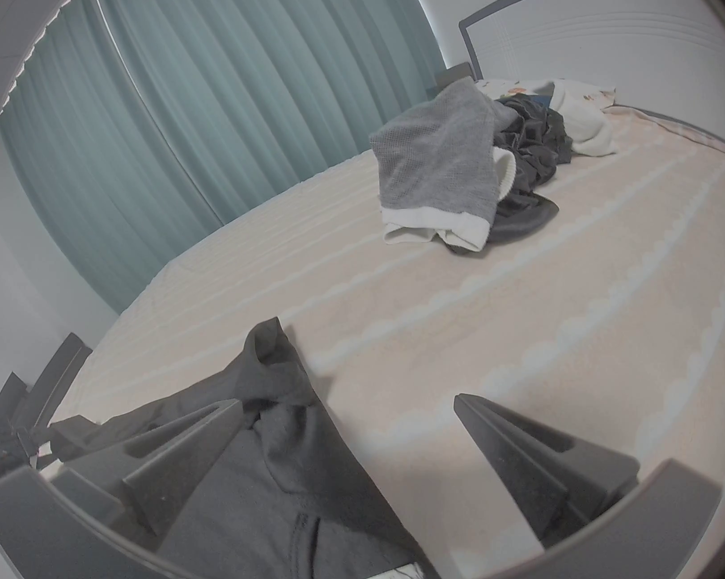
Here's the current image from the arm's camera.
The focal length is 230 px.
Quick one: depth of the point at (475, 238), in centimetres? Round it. It's about 18 cm away.
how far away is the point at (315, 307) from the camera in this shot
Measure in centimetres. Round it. It's roughly 23 cm from the lens.
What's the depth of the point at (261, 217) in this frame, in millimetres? About 733 mm.
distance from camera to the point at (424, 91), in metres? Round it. Approximately 1.15 m.
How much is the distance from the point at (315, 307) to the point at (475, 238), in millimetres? Roughly 162 mm.
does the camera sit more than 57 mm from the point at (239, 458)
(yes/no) Yes
